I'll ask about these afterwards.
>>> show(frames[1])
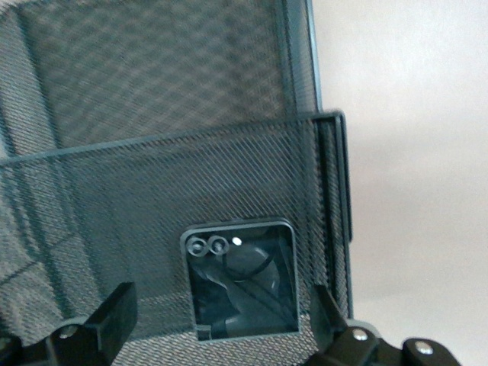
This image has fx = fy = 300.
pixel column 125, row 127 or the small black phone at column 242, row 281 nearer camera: the small black phone at column 242, row 281
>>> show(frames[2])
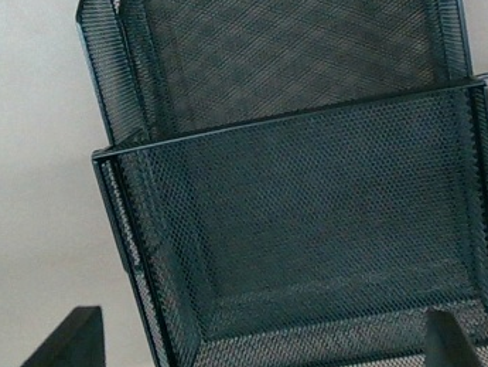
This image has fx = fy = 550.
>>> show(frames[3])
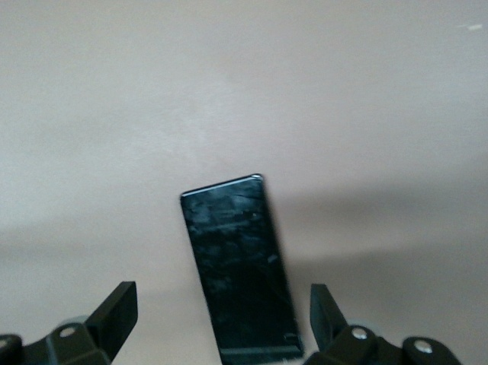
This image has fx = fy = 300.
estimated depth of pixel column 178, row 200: 25.8 centimetres
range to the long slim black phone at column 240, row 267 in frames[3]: 25.1 centimetres
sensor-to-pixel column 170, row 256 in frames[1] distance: 33.0 centimetres
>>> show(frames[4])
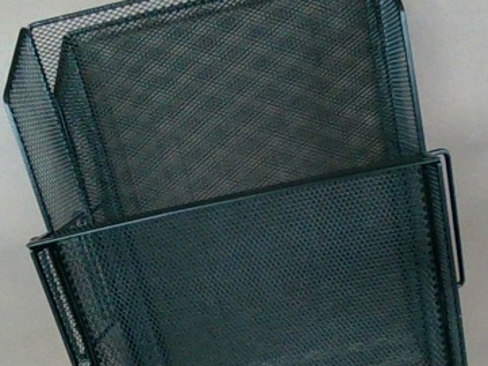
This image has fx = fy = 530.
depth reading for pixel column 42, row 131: 35.9 centimetres
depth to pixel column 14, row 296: 48.9 centimetres
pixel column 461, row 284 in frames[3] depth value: 23.5 centimetres
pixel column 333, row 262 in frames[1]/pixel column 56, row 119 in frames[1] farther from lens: pixel column 56, row 119 in frames[1]
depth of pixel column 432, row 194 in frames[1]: 33.6 centimetres
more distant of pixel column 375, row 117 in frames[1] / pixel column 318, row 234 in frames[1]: pixel column 375, row 117 in frames[1]
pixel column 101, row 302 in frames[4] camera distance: 38.1 centimetres
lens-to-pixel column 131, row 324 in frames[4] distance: 43.3 centimetres
